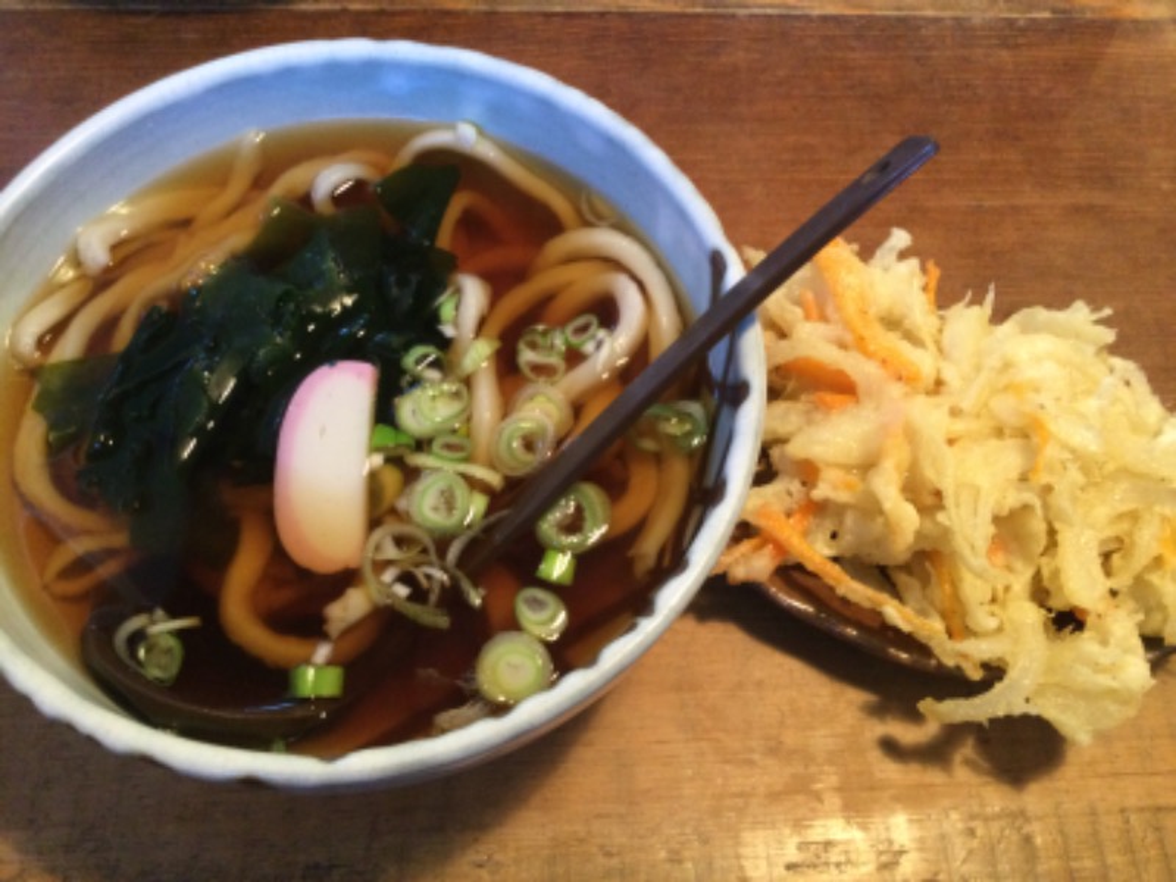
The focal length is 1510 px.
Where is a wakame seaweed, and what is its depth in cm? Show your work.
Location: (252, 352)
Edges: (78, 484), (454, 187)
Size in pixels = sqrt((454 - 78)^2 + (484 - 187)^2) = 479 px
Real size ≈ 11.8 cm
Distance = focal length * real size / size in pixels = 1510 * 11.8 / 479 = 37.2 cm
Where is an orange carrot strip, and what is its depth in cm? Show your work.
Location: (840, 575)
Edges: (750, 512), (938, 641)
Size in pixels = sqrt((938 - 750)^2 + (641 - 512)^2) = 228 px
Real size ≈ 6.0 cm
Distance = focal length * real size / size in pixels = 1510 * 6.0 / 228 = 39.7 cm
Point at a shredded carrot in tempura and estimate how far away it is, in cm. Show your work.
Location: (860, 312)
Edges: (825, 246), (909, 384)
Size in pixels = sqrt((909 - 825)^2 + (384 - 246)^2) = 162 px
Real size ≈ 4.5 cm
Distance = focal length * real size / size in pixels = 1510 * 4.5 / 162 = 41.9 cm
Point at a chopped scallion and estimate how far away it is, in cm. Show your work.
Location: (513, 668)
Edges: (478, 682), (547, 653)
Size in pixels = sqrt((547 - 478)^2 + (682 - 653)^2) = 75 px
Real size ≈ 1.7 cm
Distance = focal length * real size / size in pixels = 1510 * 1.7 / 75 = 34.2 cm
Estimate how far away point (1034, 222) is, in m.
0.478
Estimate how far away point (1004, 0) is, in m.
0.525
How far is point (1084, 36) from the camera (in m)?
0.519
